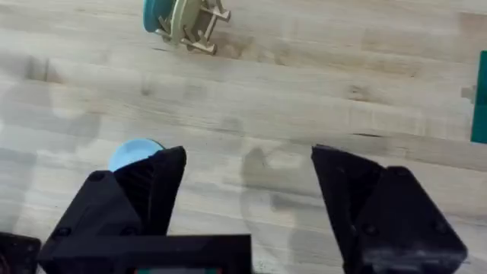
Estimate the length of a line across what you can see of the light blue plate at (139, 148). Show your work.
Physical span ≈ 9.2 cm
Edge pixels: (110, 160), (156, 141)
Span in pixels = √((156 − 110)² + (160 − 141)²) = 50 px
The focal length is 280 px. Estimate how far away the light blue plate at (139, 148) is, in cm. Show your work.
Distance from the camera = focal length × physical span ÷ span in pixels = 280 × 9.2 ÷ 50 = 51.5 cm
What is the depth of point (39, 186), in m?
0.516
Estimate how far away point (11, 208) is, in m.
0.516
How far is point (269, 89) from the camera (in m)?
0.503
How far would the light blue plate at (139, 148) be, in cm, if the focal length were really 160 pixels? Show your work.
Distance from the camera = focal length × physical span ÷ span in pixels = 160 × 9.2 ÷ 50 = 29.4 cm
